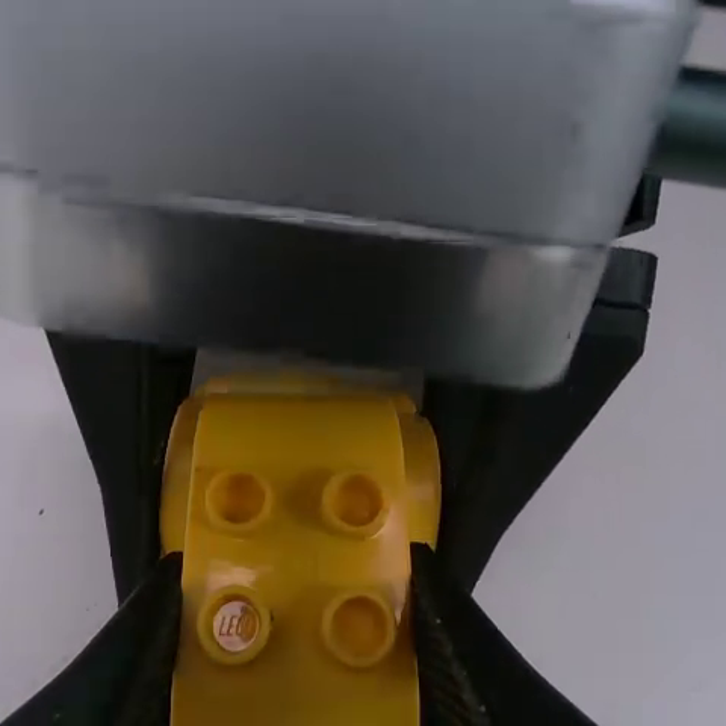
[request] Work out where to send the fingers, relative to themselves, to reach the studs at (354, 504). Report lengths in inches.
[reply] right 0.3 / up 0.7 / back 0.1
